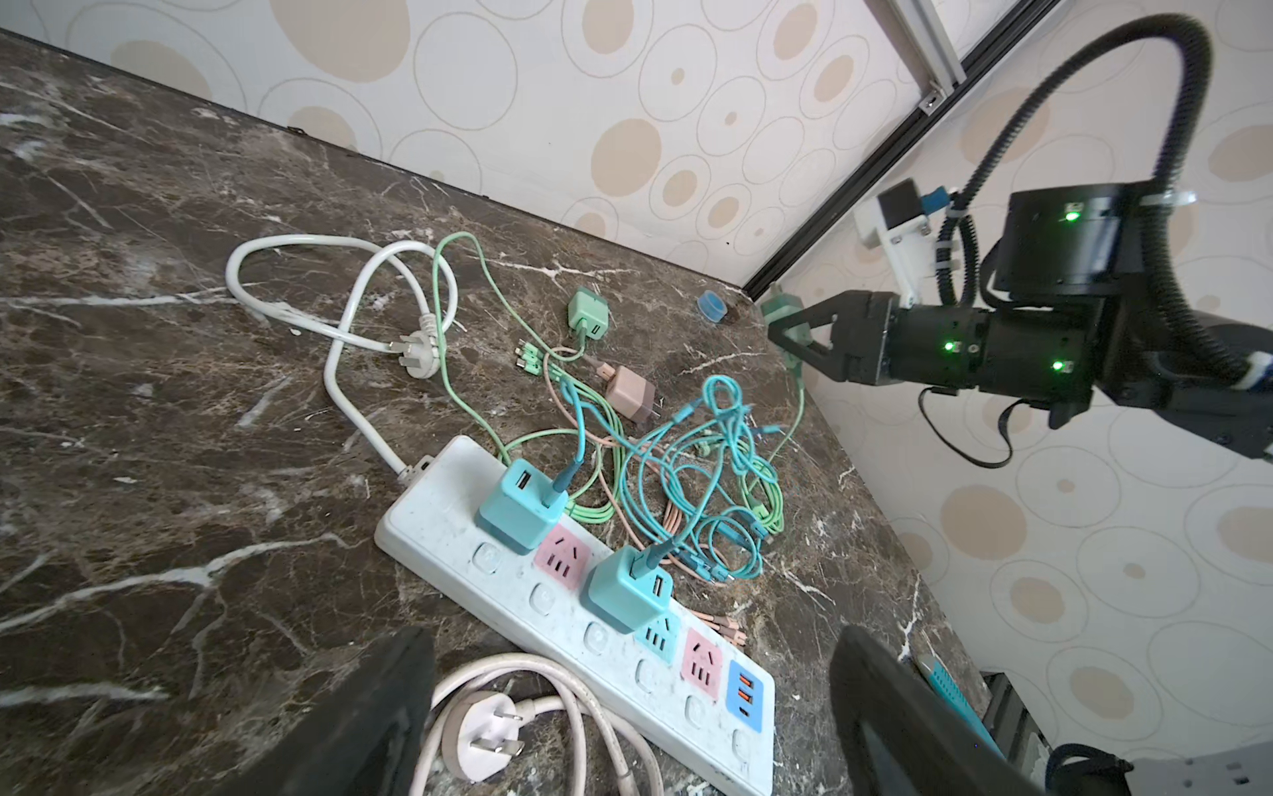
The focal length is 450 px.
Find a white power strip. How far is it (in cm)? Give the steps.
Position in the image: (696, 700)
Endpoints: (413, 483), (772, 762)
Apparent size = sqrt((772 - 413)**2 + (762 - 483)**2) = 455 px
Real size ~ 29.7 cm
Distance from the camera = focal length * real size / apparent size = 450 * 29.7 / 455 = 29.4 cm
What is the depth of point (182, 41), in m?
0.361
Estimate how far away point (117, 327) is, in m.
0.246
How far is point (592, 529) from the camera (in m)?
0.362
